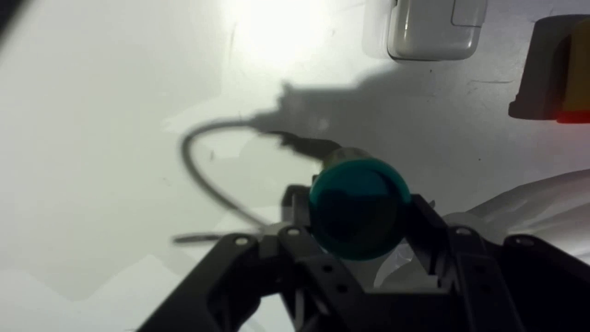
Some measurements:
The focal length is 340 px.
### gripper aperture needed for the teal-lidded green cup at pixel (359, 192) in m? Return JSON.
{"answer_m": 0.047}

